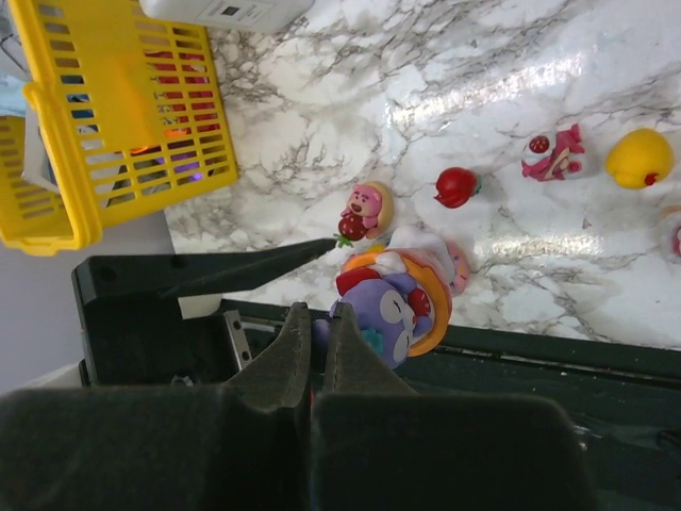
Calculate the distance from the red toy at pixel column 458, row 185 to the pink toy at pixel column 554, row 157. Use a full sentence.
Taking depth into account, the red toy at pixel column 458, row 185 and the pink toy at pixel column 554, row 157 are 8.1 centimetres apart.
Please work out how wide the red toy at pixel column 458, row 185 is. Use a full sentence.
Edge to edge, the red toy at pixel column 458, row 185 spans 3.6 centimetres.
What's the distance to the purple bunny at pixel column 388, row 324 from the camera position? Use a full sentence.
The camera is separated from the purple bunny at pixel column 388, row 324 by 15.6 centimetres.
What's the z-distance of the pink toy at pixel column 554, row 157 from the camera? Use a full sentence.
The pink toy at pixel column 554, row 157 sits 30.6 centimetres from the camera.
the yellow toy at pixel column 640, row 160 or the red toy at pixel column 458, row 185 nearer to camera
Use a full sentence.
Of the two, the yellow toy at pixel column 640, row 160 and the red toy at pixel column 458, row 185, the one nearest the camera is the yellow toy.
